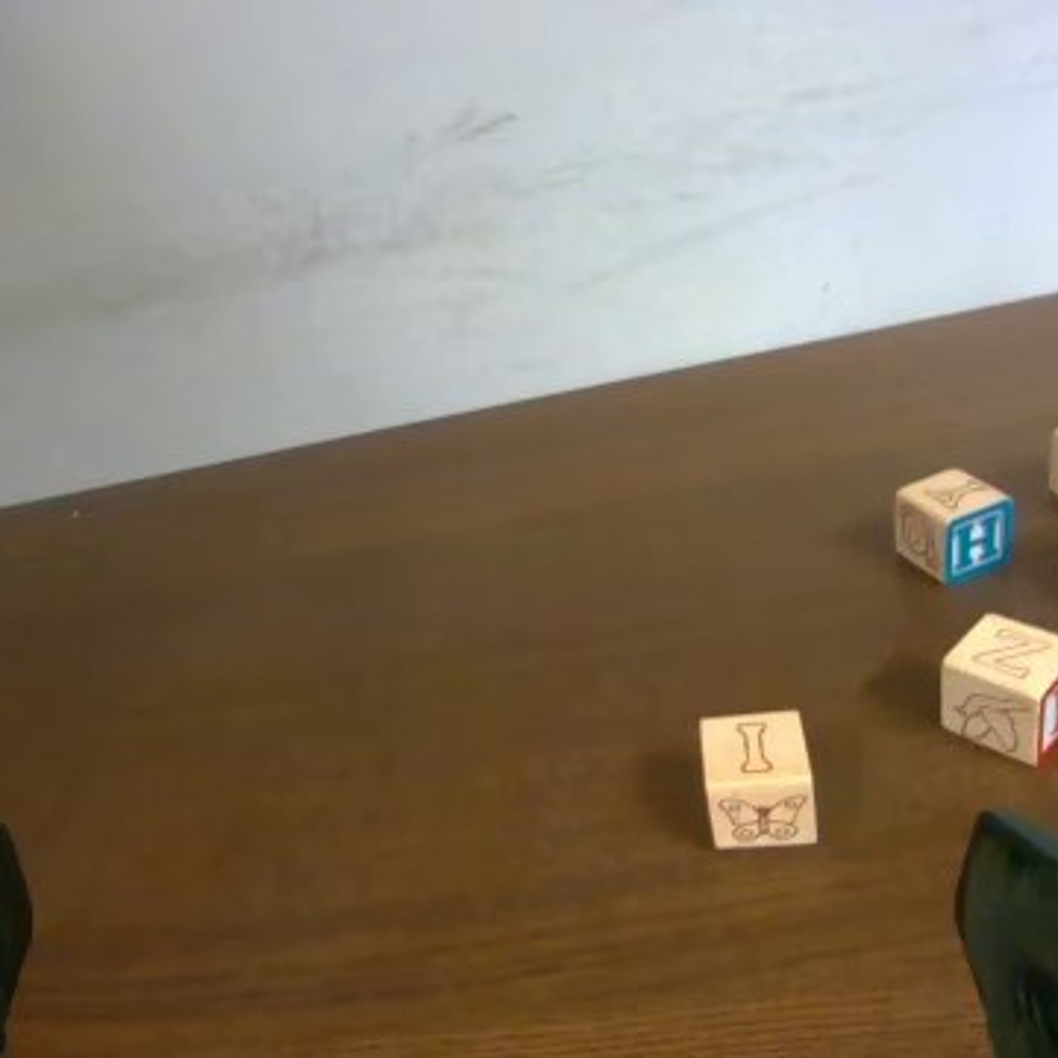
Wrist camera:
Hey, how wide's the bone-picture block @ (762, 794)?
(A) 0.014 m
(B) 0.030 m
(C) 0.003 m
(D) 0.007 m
(B) 0.030 m

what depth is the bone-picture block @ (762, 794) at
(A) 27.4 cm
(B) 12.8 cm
(A) 27.4 cm

